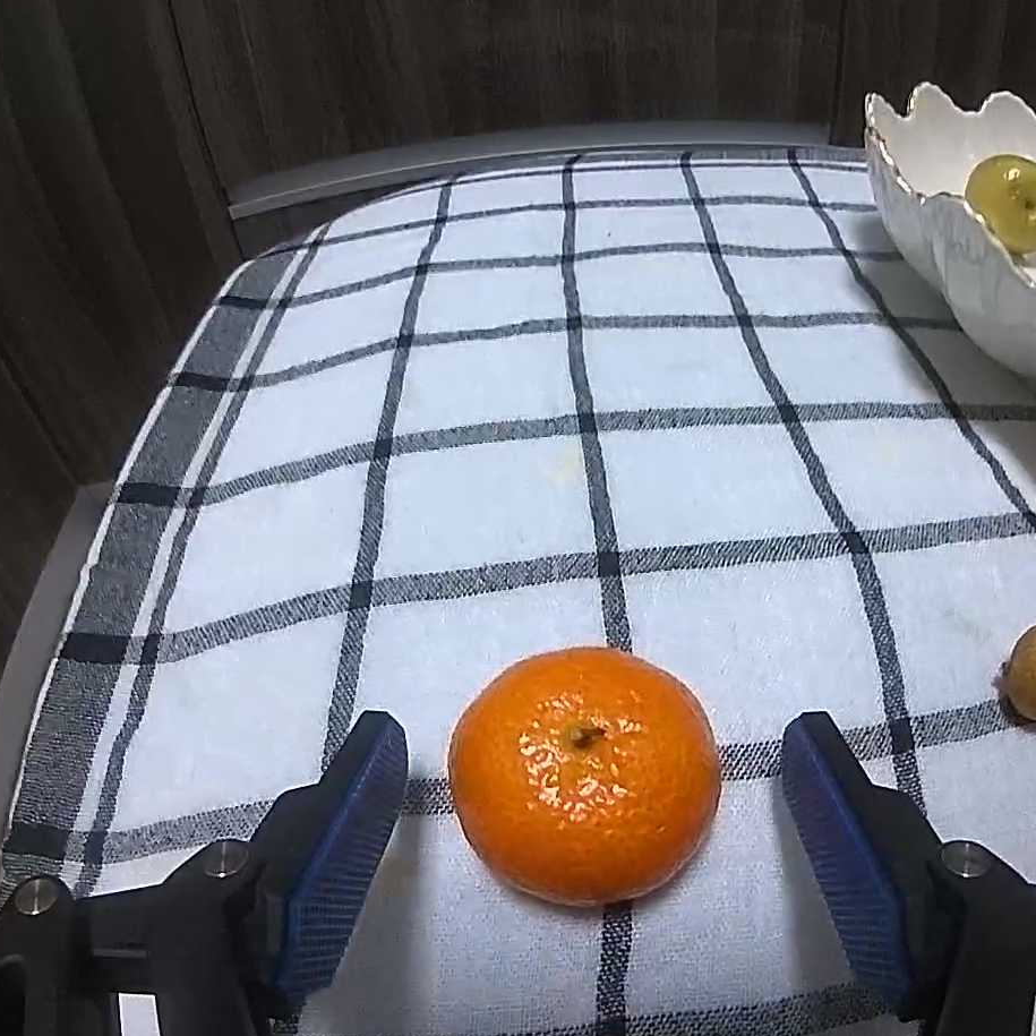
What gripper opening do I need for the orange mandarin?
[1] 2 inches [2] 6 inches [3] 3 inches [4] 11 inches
1

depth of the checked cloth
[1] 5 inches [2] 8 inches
2

